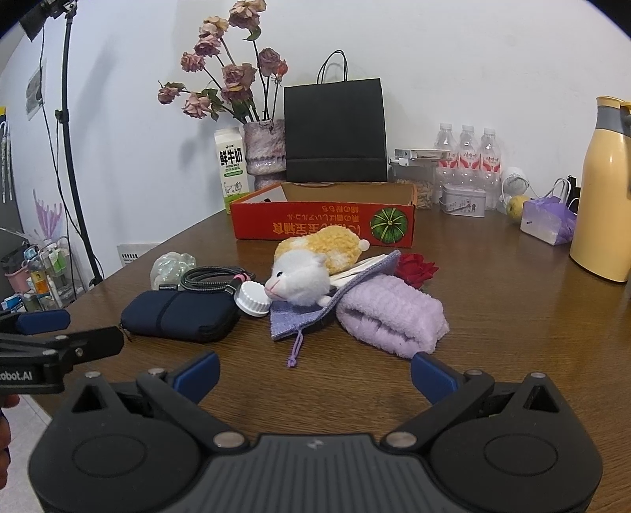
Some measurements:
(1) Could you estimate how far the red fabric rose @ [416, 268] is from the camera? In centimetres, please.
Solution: 31.4 centimetres
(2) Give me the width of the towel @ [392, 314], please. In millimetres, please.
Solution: 62 millimetres
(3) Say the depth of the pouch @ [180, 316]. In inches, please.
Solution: 10.5 inches
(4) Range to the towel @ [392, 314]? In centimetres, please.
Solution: 23.2 centimetres
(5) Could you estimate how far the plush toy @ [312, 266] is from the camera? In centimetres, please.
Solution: 27.2 centimetres
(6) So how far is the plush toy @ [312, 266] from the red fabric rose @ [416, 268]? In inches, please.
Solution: 4.9 inches
